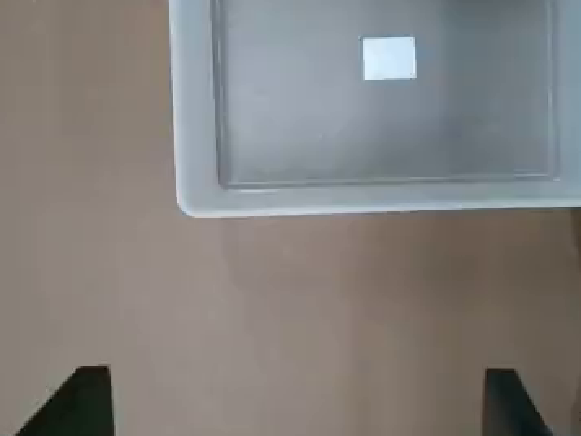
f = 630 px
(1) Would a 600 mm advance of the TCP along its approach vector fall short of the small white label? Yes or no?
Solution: No.
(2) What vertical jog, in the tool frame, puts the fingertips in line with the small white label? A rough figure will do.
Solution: 100 mm up.
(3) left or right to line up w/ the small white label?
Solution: Right.
